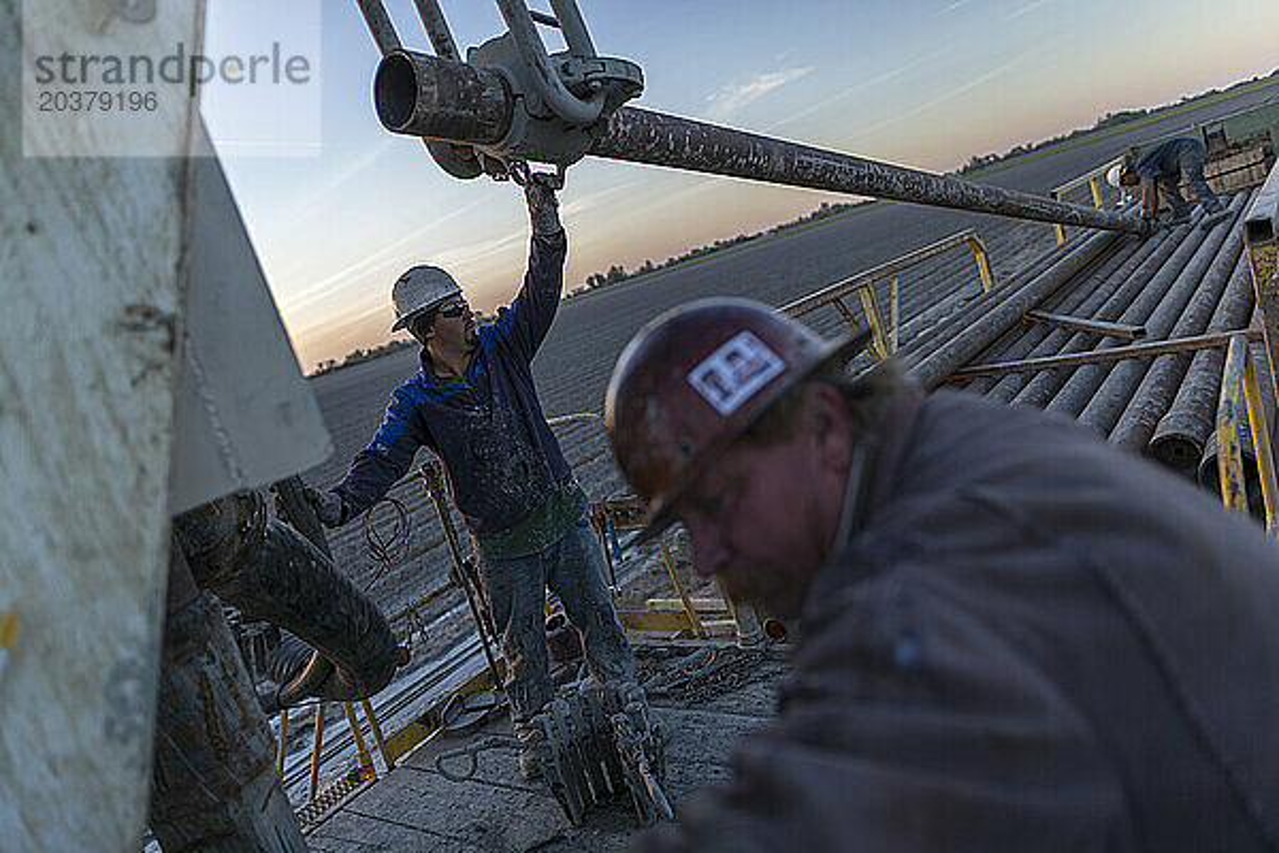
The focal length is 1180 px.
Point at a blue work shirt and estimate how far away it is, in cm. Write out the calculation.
Pixel: (478, 416)
Opposite edges: (350, 517), (565, 239)
Size in the image = sqrt((565 - 350)**2 + (517 - 239)**2) = 351 px
Real size ~ 113.9 cm
Distance from the camera = focal length * real size / size in the image = 1180 * 113.9 / 351 = 382.9 cm
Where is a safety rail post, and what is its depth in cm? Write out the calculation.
Pixel: (457, 555)
Opposite edges: (429, 461), (497, 685)
Size in the image = sqrt((497 - 429)**2 + (685 - 461)**2) = 234 px
Real size ~ 90.6 cm
Distance from the camera = focal length * real size / size in the image = 1180 * 90.6 / 234 = 456.9 cm
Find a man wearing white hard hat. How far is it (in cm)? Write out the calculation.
Pixel: (497, 465)
Opposite edges: (442, 269), (536, 773)
Size in the image = sqrt((536 - 442)**2 + (773 - 269)**2) = 513 px
Real size ~ 167.4 cm
Distance from the camera = focal length * real size / size in the image = 1180 * 167.4 / 513 = 385.1 cm
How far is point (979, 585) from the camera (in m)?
1.671
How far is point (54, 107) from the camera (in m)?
1.582
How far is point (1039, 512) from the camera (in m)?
1.709
